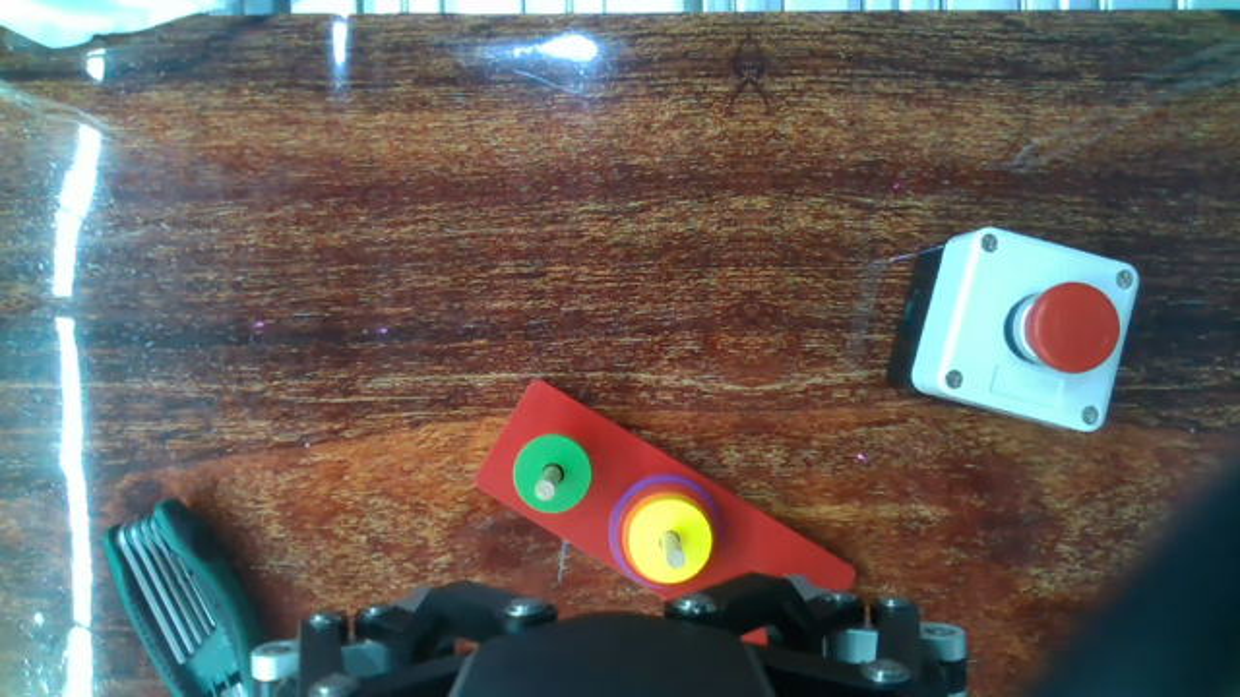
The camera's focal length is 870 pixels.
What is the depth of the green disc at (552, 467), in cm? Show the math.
True size ≈ 3.3 cm
Edges: (552, 434), (552, 512)
Size in the image = 512 - 434 = 78 px
Distance from the camera = focal length · true size / size in the image = 870 · 3.3 / 78 = 36.8 cm
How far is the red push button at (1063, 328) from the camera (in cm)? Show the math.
True size ≈ 3.4 cm
Edges: (1025, 328), (1118, 328)
Size in the image = 1118 - 1025 = 93 px
Distance from the camera = focal length · true size / size in the image = 870 · 3.4 / 93 = 31.8 cm
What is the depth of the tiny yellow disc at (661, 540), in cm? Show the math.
True size ≈ 3.8 cm
Edges: (624, 540), (712, 540)
Size in the image = 712 - 624 = 88 px
Distance from the camera = focal length · true size / size in the image = 870 · 3.8 / 88 = 37.6 cm
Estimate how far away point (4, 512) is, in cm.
41.0
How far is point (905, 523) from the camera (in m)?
0.419
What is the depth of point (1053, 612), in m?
0.420
